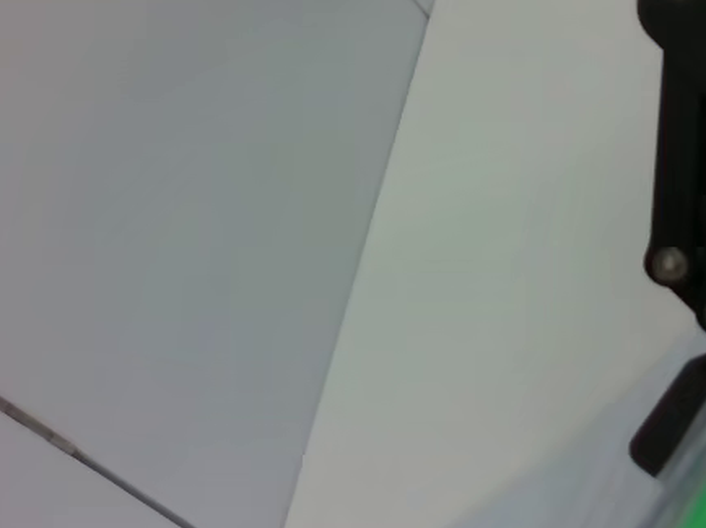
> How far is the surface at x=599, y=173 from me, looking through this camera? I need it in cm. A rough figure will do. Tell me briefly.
The surface at x=599, y=173 sits 46 cm from the camera.
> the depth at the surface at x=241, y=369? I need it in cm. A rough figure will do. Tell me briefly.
The surface at x=241, y=369 lies at roughly 46 cm from the camera.
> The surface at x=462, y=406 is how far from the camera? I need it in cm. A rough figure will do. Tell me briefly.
The surface at x=462, y=406 lies at roughly 43 cm from the camera.
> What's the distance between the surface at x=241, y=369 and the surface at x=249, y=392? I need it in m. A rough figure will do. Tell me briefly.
The distance separating the surface at x=241, y=369 and the surface at x=249, y=392 is roughly 0.01 m.
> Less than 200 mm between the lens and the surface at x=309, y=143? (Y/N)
N
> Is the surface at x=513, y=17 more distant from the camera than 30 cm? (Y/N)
Y
